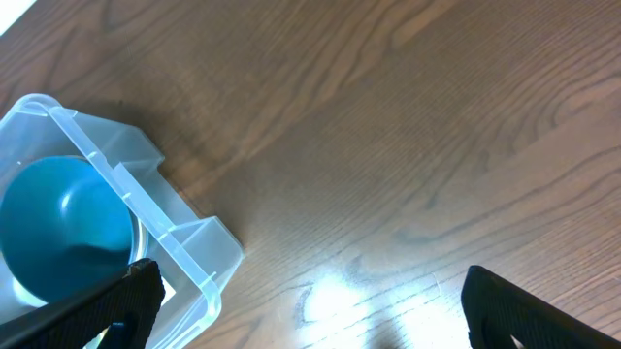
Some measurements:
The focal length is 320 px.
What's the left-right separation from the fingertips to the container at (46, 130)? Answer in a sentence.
Relative to the jaws, the side-to-side position of the container at (46, 130) is 0.28m to the left.
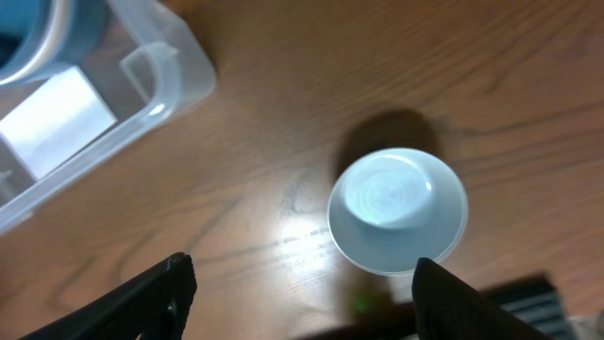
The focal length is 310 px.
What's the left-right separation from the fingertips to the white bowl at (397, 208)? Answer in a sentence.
Relative to the jaws, the side-to-side position of the white bowl at (397, 208) is 0.10m to the right.
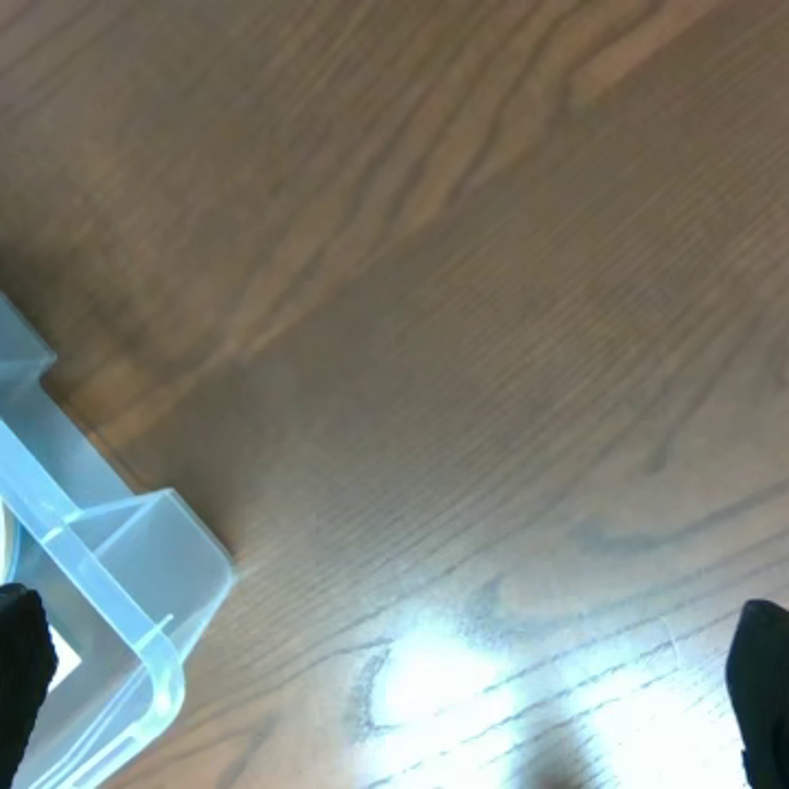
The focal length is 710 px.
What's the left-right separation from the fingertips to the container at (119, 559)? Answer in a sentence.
Relative to the jaws, the side-to-side position of the container at (119, 559) is 0.12m to the left.
